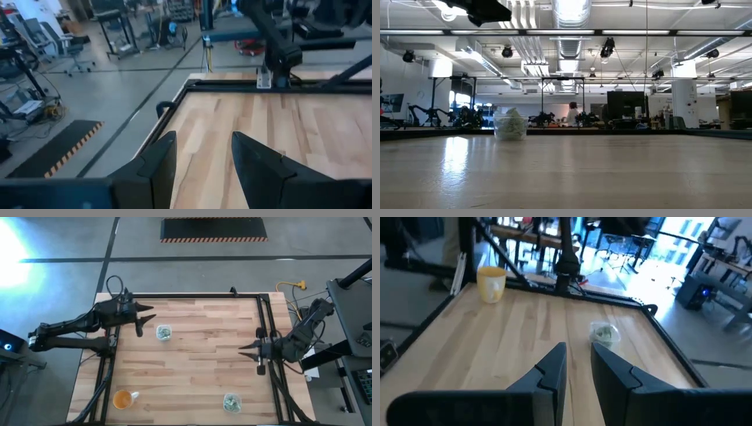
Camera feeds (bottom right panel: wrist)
The true length of the orange-tinted round cup @ column 491, row 282, not its pixel size, is 11.9 centimeters.
The z-distance from the camera to the orange-tinted round cup @ column 491, row 282 is 57.1 centimeters.
Measured across, the orange-tinted round cup @ column 491, row 282 comes to 8.3 centimeters.
